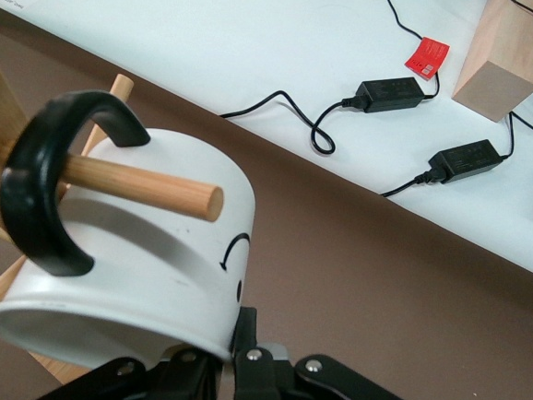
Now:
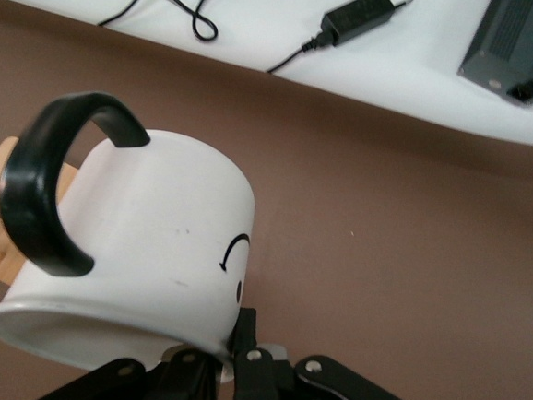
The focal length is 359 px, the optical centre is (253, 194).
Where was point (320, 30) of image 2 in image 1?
[430, 166]
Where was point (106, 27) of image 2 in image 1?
[228, 119]
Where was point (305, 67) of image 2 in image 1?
[416, 197]
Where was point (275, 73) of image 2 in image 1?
[388, 197]
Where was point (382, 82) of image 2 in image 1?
[488, 227]
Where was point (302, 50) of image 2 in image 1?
[415, 181]
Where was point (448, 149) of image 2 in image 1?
out of view
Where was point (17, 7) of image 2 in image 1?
[148, 85]
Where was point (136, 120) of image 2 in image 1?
on the gripper
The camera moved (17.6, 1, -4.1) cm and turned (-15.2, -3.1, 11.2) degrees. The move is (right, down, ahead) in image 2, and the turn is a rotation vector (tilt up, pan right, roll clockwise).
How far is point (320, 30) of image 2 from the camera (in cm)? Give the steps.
Match in image 1: (430, 166)
Lens distortion: small
With the camera's turn undone = (430, 166) rotated by (15.2, 3.1, -11.2) degrees = (449, 23)
Shift in x = 449 - 320 = 129 px
Pixels from centre = 449 - 253 = 196 px
Depth = (focal length * move right - pixels from centre * move ahead) / shift = (359 * 17.6 - 196 * (-4.1)) / 129 = (6318.4 - (-803.6)) / 129 = 7122 / 129 = 55.2 cm
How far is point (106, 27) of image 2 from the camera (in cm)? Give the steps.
Match in image 1: (228, 119)
Lens distortion: small
With the camera's turn undone = (228, 119) rotated by (15.2, 3.1, -11.2) degrees = (221, 17)
Shift in x = 221 - 106 = 115 px
Pixels from centre = 221 - 253 = -32 px
Depth = (focal length * move right - pixels from centre * move ahead) / shift = (359 * 17.6 - (-32) * (-4.1)) / 115 = (6318.4 - 131.2) / 115 = 6187.2 / 115 = 53.8 cm
